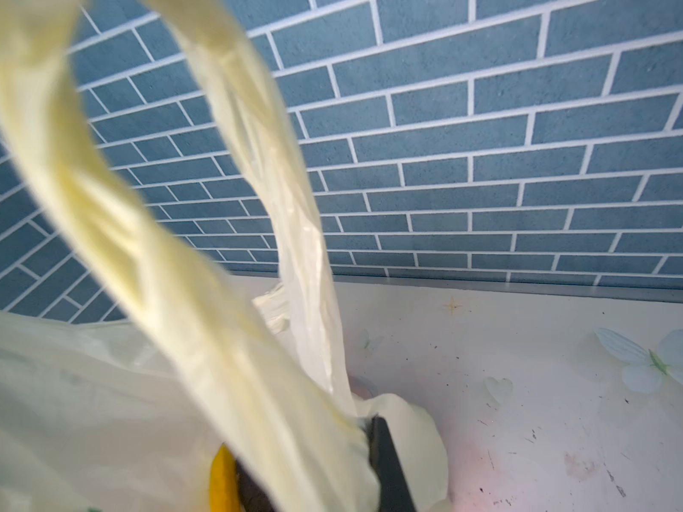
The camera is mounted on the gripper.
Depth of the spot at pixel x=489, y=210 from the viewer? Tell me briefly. Around 399 mm.
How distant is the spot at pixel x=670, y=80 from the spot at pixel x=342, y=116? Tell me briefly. Roughly 329 mm.
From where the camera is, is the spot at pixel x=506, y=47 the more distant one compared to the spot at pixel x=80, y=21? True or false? false
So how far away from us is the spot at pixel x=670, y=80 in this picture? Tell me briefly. Close to 244 mm.
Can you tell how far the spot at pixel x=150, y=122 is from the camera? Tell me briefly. Estimated at 504 mm.
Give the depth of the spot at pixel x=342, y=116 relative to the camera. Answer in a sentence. Its depth is about 382 mm.
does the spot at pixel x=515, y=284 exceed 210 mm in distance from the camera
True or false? true
